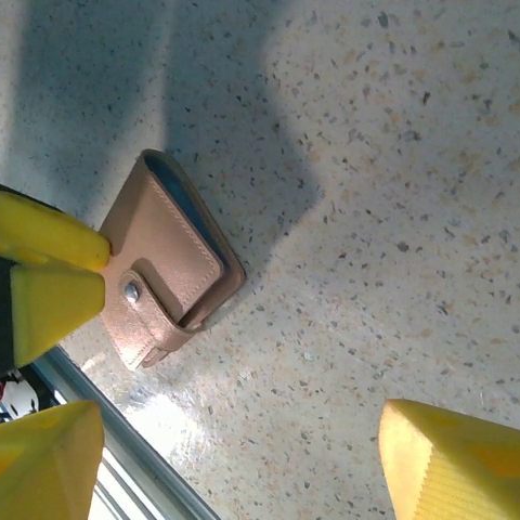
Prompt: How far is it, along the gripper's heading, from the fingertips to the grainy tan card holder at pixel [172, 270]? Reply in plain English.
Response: 10.7 centimeters forward.

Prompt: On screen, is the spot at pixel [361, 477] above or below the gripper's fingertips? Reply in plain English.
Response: In the 2D image, the spot at pixel [361, 477] is below the gripper's fingertips.

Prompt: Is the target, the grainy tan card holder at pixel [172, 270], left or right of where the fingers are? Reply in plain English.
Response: Confirmed: left.

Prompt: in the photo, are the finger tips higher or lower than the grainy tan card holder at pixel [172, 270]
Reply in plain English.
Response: In the photo, the finger tips appear lower than the grainy tan card holder at pixel [172, 270].

